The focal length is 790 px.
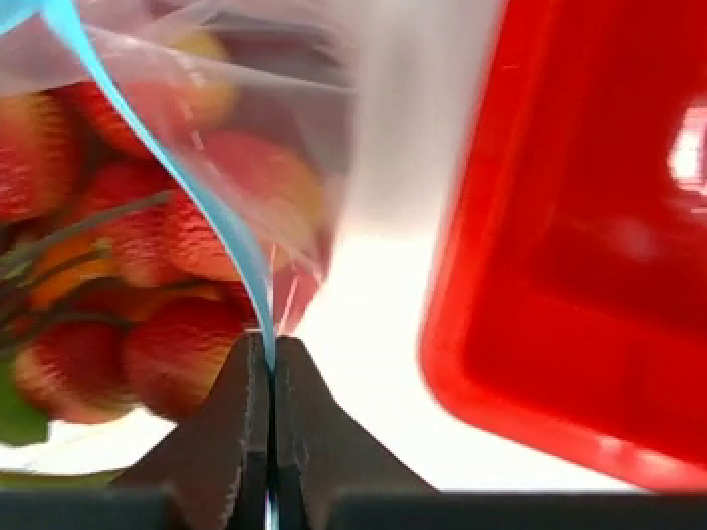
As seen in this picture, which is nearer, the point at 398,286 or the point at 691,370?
the point at 691,370

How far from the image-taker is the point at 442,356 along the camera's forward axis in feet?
0.726

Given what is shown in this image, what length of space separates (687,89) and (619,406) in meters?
0.102

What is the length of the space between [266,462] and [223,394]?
23mm

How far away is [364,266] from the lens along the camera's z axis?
307 millimetres

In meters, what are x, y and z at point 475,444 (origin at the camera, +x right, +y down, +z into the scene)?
(0.046, 0.069, 0.310)

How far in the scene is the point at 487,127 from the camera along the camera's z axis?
0.203 m

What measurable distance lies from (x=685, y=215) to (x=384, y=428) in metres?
0.138

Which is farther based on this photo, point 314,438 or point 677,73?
point 677,73

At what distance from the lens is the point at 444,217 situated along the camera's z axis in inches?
11.49

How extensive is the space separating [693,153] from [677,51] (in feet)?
0.106

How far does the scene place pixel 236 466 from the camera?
0.084 metres

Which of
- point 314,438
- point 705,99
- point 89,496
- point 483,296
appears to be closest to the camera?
point 89,496

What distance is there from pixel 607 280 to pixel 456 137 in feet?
0.232

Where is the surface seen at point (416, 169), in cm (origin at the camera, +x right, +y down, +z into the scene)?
(2.3, -3.5, 29.1)

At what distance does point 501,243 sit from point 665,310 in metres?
0.084

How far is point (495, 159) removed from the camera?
20.4 cm

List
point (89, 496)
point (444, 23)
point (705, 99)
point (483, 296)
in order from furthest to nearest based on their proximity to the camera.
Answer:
point (444, 23), point (705, 99), point (483, 296), point (89, 496)

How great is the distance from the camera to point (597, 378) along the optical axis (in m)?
0.240

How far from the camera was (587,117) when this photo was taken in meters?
0.264

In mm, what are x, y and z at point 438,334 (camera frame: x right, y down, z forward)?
(23, 19, 220)

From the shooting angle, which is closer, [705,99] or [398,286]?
[705,99]

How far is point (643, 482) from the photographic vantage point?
21.3cm
